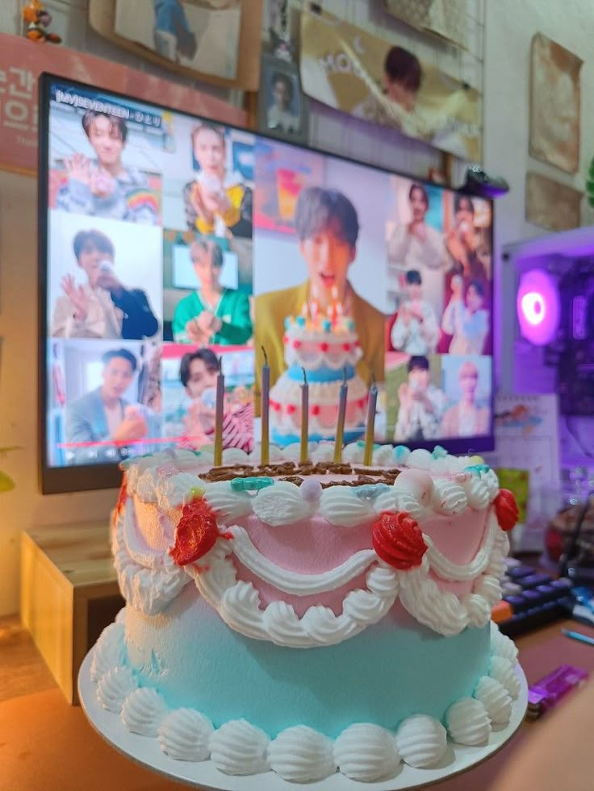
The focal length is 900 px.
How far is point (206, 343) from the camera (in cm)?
59.7
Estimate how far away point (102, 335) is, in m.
0.555
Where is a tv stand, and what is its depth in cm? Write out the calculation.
Position in the image: (68, 594)
Edge pixels: (68, 701), (69, 525)
Span in the image = sqrt((69 - 68)^2 + (701 - 525)^2) = 176 px
True span ≈ 9.8 cm
Distance = focal length * true span / span in the image = 900 * 9.8 / 176 = 50.1 cm
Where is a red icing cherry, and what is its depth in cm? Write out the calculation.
Position in the image: (194, 532)
Edge pixels: (183, 565), (205, 500)
Span in the image = sqrt((205 - 183)^2 + (565 - 500)^2) = 69 px
True span ≈ 2.7 cm
Distance = focal length * true span / span in the image = 900 * 2.7 / 69 = 35.2 cm
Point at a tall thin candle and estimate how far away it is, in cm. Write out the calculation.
Position in the image: (265, 410)
Edge pixels: (263, 347), (264, 464)
Span in the image = sqrt((264 - 263)^2 + (464 - 347)^2) = 117 px
True span ≈ 5.7 cm
Distance = focal length * true span / span in the image = 900 * 5.7 / 117 = 43.8 cm
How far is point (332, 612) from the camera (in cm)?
36.0
